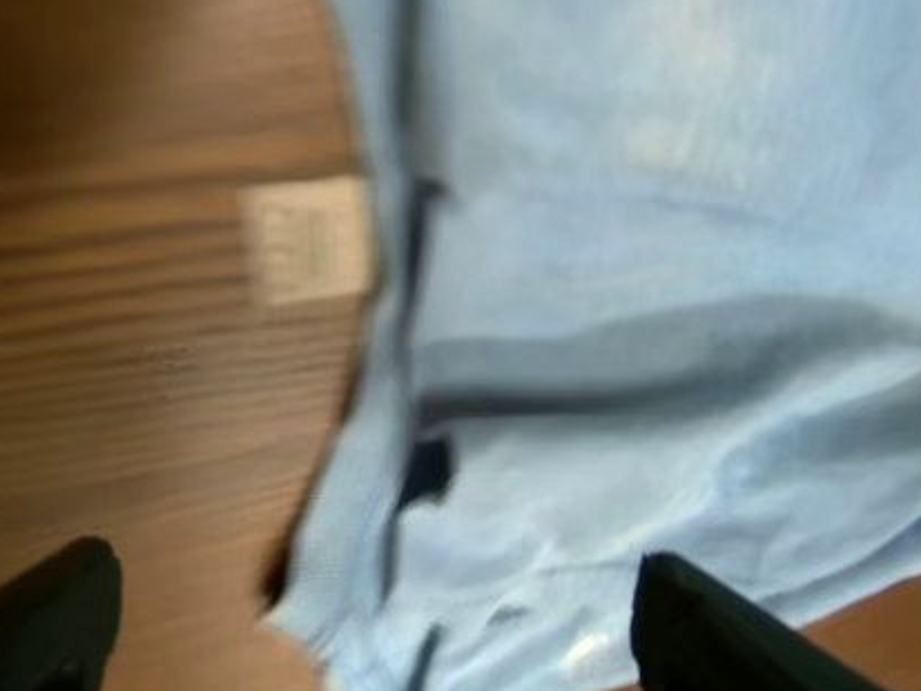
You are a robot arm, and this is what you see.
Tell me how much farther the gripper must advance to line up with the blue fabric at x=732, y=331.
108 mm
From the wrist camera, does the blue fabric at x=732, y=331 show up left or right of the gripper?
right
